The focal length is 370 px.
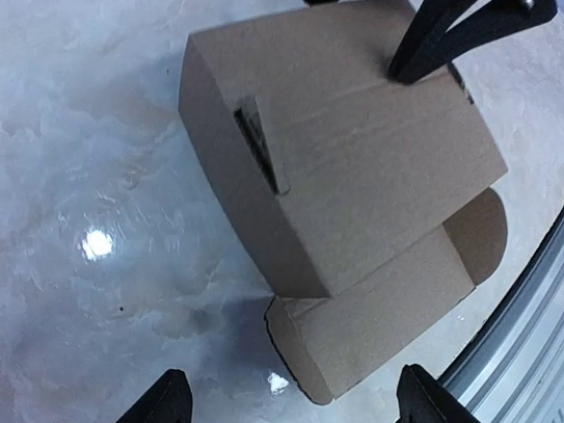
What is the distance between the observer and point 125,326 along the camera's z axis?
0.476 feet

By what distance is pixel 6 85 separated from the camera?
0.148 meters

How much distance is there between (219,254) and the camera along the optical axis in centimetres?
16.4

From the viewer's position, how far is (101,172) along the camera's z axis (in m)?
0.156

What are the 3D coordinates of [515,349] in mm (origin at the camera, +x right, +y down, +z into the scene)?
(157, 95, 201)

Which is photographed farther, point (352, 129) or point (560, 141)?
point (560, 141)

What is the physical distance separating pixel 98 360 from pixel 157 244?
0.194 ft

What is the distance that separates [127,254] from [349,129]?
10.7 cm

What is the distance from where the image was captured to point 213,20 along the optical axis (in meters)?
0.189

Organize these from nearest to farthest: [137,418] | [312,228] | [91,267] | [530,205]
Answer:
[137,418] → [312,228] → [91,267] → [530,205]

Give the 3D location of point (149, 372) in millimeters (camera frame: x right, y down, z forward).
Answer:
(-58, 71, 144)

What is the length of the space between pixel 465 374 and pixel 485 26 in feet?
0.619

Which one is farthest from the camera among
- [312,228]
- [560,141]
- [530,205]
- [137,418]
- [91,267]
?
[560,141]

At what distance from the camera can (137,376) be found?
0.142 m

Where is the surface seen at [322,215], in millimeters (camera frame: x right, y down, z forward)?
(12, 1, 113)

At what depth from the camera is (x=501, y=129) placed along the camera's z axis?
240mm

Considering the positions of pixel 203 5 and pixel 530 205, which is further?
pixel 530 205

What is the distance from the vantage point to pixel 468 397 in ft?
0.605

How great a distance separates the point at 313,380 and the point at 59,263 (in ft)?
0.423

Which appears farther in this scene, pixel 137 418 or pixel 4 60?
pixel 4 60

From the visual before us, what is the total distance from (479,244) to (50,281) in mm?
219

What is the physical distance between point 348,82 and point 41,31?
6.76 inches

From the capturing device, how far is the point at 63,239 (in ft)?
0.475
